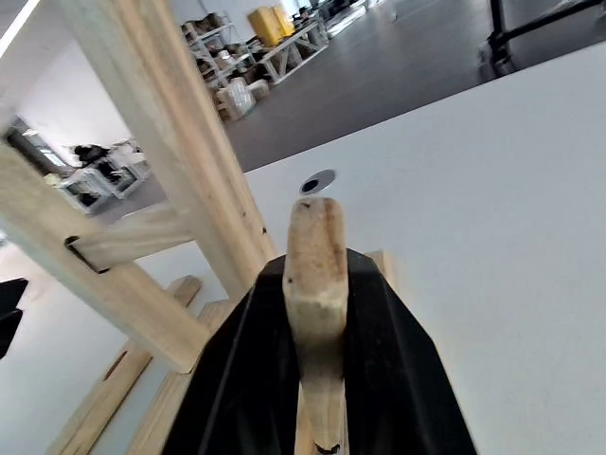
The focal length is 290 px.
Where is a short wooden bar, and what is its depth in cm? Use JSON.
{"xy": [317, 285], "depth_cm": 5.9}
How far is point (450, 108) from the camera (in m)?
0.35
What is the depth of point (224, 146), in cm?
13.0
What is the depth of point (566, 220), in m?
0.19
